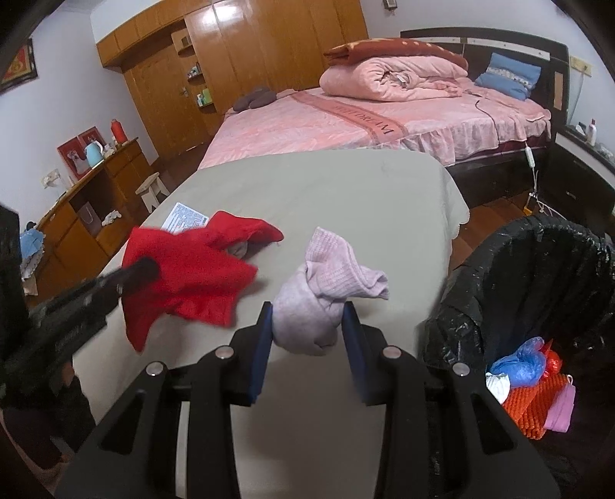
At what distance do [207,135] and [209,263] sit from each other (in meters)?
3.65

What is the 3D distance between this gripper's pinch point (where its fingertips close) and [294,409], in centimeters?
7.8

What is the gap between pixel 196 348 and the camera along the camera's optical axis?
192mm

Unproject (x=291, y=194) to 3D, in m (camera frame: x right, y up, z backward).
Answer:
(-0.025, 0.083, -0.337)

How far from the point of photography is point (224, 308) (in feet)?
0.67

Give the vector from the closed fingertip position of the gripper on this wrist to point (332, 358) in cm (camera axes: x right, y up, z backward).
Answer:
(1.7, -4.4, -3.4)

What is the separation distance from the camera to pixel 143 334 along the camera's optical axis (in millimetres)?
159

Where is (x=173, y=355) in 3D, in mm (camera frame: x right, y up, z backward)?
(-135, -104, -189)

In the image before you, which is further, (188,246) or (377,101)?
(377,101)

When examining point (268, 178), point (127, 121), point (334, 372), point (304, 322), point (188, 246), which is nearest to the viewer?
point (304, 322)

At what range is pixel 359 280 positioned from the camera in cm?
10.1

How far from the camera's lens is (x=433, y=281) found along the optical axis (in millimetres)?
188

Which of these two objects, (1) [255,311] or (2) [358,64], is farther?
(2) [358,64]

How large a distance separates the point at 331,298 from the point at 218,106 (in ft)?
10.83

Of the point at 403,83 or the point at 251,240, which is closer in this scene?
the point at 251,240

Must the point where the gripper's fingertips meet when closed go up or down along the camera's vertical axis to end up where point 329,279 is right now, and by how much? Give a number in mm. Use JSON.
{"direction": "up", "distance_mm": 24}

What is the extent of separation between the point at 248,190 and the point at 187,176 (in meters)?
2.32

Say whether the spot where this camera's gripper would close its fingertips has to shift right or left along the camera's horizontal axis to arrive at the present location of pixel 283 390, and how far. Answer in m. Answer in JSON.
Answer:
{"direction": "left", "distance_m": 0.020}

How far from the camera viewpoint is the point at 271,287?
0.23 m

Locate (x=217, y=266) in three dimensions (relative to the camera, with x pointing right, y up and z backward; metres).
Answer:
(-0.080, -0.014, -0.198)

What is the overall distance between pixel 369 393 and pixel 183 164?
3333mm

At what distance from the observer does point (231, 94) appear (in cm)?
243.8

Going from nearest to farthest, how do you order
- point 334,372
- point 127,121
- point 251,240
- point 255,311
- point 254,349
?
1. point 254,349
2. point 334,372
3. point 255,311
4. point 251,240
5. point 127,121

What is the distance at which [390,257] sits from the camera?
0.22 m

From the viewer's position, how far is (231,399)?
0.06m

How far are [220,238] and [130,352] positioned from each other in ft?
0.60

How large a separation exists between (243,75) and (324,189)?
3.05 meters
